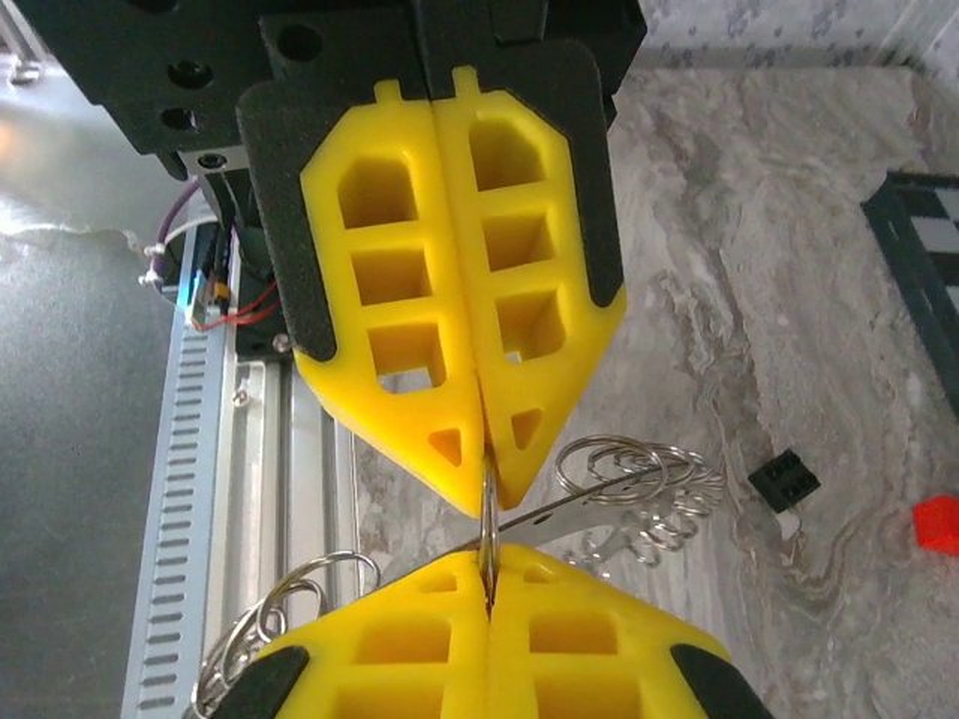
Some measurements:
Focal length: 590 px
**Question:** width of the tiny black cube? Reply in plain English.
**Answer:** 3.6 cm wide.

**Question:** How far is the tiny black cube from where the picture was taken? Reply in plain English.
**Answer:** Roughly 40.1 cm from the viewpoint.

